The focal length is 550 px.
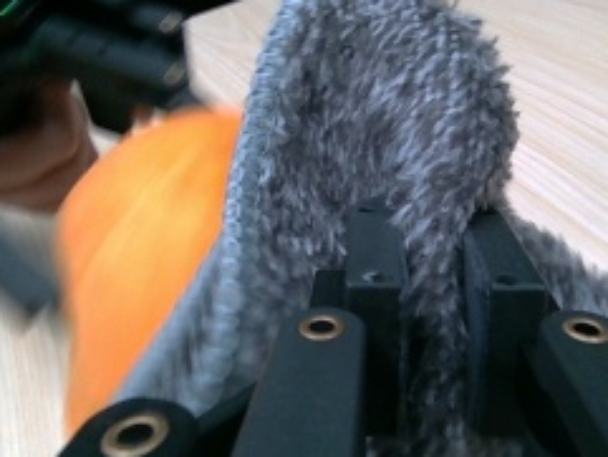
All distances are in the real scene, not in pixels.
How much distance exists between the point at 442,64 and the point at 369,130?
0.017 meters

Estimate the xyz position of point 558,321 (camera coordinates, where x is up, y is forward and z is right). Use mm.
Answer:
(-12, 68, 33)

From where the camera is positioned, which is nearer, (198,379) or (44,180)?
(198,379)

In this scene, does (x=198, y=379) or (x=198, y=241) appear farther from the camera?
(x=198, y=241)

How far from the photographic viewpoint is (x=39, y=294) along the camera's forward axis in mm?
143

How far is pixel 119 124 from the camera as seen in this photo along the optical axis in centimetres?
20.7

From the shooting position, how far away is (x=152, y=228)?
4.85 inches

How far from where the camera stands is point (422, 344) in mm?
83

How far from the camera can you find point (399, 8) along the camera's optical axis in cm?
10.2

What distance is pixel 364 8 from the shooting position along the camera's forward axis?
0.337 ft

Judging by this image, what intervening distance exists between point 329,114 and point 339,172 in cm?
1.1

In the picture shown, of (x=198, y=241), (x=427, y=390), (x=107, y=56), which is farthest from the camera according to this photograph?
(x=107, y=56)

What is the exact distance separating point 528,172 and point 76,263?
231mm

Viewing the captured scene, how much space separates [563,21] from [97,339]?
41.6 centimetres

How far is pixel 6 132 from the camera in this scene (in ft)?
0.685

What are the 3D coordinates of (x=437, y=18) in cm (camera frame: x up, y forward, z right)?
(4.0, 10.0, 2.5)

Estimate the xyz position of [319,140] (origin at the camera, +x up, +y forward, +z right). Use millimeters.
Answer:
(16, 97, 3)

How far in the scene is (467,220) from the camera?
0.289 feet

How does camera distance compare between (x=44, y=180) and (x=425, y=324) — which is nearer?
(x=425, y=324)

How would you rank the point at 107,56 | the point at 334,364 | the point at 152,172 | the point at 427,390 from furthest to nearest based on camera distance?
the point at 107,56 → the point at 152,172 → the point at 427,390 → the point at 334,364

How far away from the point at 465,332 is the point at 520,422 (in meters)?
0.015

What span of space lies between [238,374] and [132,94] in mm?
122

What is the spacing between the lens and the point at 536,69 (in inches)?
14.16
